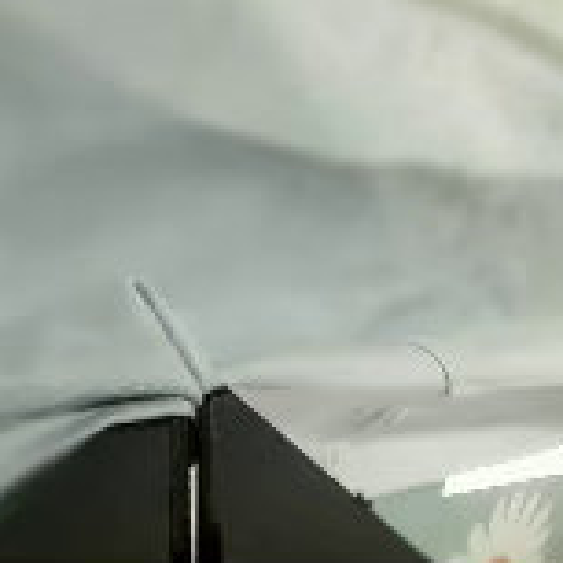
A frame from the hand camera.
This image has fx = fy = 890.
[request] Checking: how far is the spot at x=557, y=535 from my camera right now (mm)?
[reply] Approximately 547 millimeters.
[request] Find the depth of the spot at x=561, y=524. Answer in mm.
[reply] Approximately 545 millimeters.
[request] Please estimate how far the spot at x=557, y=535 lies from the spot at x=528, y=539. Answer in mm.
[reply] Approximately 34 millimeters.
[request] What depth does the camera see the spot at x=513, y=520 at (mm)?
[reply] Approximately 502 millimeters.
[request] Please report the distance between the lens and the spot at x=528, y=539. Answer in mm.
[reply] Approximately 522 millimeters.
